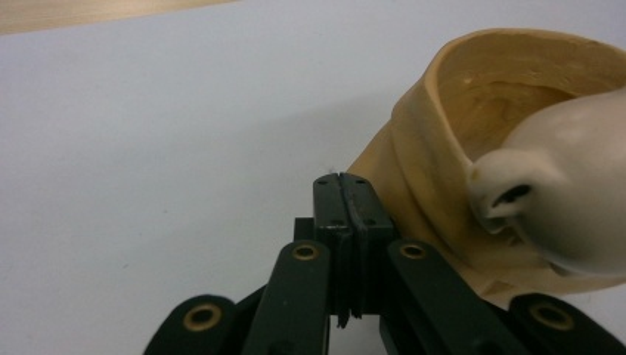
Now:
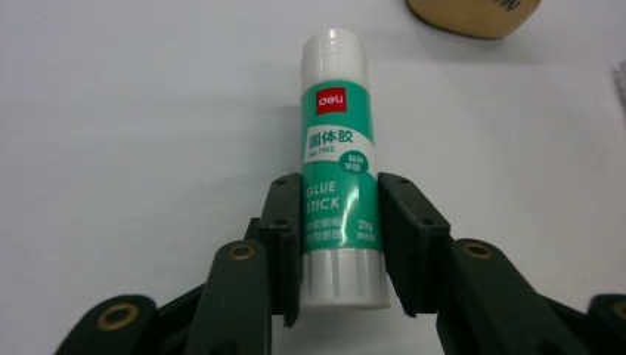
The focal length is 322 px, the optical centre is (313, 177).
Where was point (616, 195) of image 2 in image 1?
out of view
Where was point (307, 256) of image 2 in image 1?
moved
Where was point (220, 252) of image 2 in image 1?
on the gripper
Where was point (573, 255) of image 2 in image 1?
out of view
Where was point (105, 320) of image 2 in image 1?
on the gripper
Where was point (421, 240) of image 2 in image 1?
on the gripper
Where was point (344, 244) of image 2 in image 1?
out of view
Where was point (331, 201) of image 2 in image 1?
out of view
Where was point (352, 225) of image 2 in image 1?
out of view
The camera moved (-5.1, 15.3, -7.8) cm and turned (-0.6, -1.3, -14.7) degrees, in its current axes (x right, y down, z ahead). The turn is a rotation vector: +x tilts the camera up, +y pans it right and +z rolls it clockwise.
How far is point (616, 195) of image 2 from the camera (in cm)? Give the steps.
Same point in image 1: out of view, so can't triangulate
Estimated depth: about 17.0 cm
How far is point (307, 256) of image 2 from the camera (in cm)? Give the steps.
Same point in image 1: it moved, so can't triangulate
Estimated depth: about 8.0 cm
